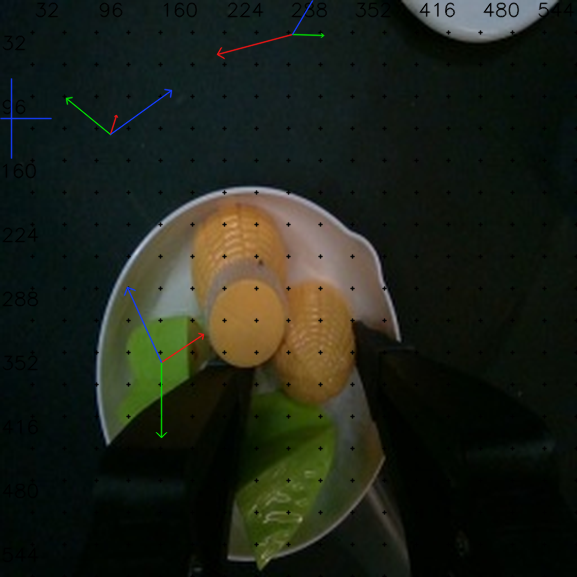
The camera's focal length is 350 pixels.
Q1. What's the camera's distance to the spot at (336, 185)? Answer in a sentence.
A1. I'd say 14.7 cm.

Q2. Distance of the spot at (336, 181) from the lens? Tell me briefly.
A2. Roughly 14.7 cm from the viewpoint.

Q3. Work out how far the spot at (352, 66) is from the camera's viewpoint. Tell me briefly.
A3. 13.8 cm or so.

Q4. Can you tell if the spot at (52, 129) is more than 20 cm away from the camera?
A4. Nope.

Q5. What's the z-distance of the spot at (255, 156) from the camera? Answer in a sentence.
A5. It's 14.3 cm away.

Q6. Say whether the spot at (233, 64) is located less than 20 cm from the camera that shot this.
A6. Yep.

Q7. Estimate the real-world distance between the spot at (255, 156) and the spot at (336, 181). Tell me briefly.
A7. roughly 3.4 cm

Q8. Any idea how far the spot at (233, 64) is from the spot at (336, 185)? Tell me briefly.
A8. Approximately 5.4 cm.

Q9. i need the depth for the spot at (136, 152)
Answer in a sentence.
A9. I'd estimate 14.0 cm.

